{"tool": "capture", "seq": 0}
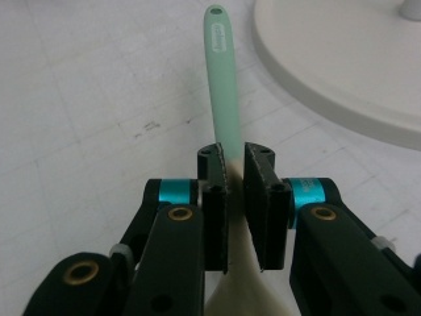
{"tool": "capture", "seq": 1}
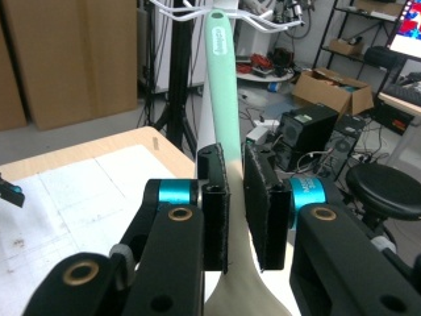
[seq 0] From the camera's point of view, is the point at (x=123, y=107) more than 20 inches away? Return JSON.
{"value": false}
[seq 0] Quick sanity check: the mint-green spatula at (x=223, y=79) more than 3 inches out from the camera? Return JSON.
{"value": true}
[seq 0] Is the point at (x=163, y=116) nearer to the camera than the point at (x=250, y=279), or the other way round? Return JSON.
{"value": "point at (x=250, y=279)"}
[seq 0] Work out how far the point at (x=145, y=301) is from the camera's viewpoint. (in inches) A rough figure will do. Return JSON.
{"value_in": 2}
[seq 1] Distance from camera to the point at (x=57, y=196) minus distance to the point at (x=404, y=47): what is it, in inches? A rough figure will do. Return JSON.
{"value_in": -32}
